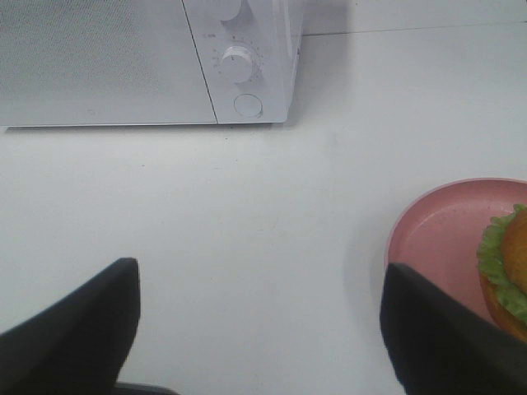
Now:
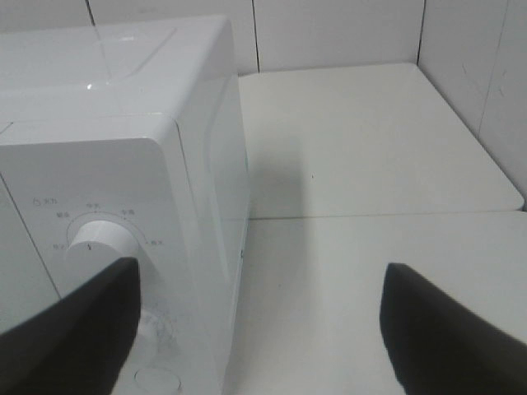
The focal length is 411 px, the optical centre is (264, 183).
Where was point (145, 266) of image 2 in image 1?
[247, 10]
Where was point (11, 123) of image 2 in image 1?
out of view
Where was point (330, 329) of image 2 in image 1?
[360, 95]
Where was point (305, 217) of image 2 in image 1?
[348, 32]
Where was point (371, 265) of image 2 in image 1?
[396, 60]
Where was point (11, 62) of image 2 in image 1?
out of view
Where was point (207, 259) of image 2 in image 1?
[282, 18]
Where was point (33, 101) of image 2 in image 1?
out of view
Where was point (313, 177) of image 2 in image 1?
[357, 4]
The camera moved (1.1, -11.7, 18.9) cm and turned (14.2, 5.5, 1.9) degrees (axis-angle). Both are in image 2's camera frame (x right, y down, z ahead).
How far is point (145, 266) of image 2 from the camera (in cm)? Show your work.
Match in image 1: (247, 10)
Lens distortion: small
Without the rotation = (247, 10) rotated by (-14.2, -5.5, -1.9) degrees = (206, 121)
Parallax in y = 121 − 266 = -145 px
Pixels from centre = 121 − 183 = -62 px
Depth = (focal length × move down − pixels from centre × move ahead) ÷ parallax = (411 × (-11.7) − (-62) × 18.9) ÷ (-145) = (-4808.7 − (-1171.8)) ÷ (-145) = -3636.9 ÷ (-145) = 25.1 cm
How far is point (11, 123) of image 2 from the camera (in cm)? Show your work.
Match in image 1: out of view, so can't triangulate
Estimated depth ≈ 23.1 cm
